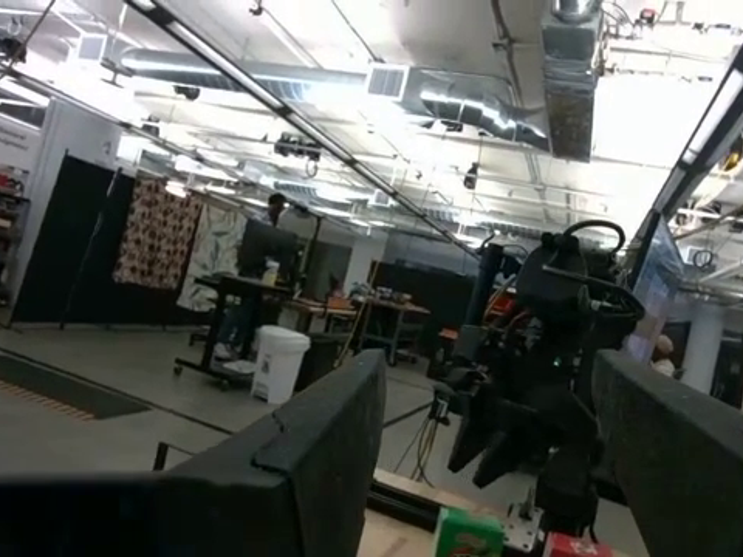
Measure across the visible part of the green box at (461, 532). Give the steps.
Physical span ~ 7.5 cm
Opposite edges: (435, 532), (502, 532)
Span in pixels = 502 - 435 = 67 px
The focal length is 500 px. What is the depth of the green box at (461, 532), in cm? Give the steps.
Depth = focal length * physical span / span in pixels = 500 * 7.5 / 67 = 56.0 cm
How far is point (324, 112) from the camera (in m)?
4.447
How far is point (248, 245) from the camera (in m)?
4.617
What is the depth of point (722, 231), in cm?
484.3
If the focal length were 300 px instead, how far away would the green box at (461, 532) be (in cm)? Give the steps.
Depth = focal length * physical span / span in pixels = 300 * 7.5 / 67 = 33.6 cm
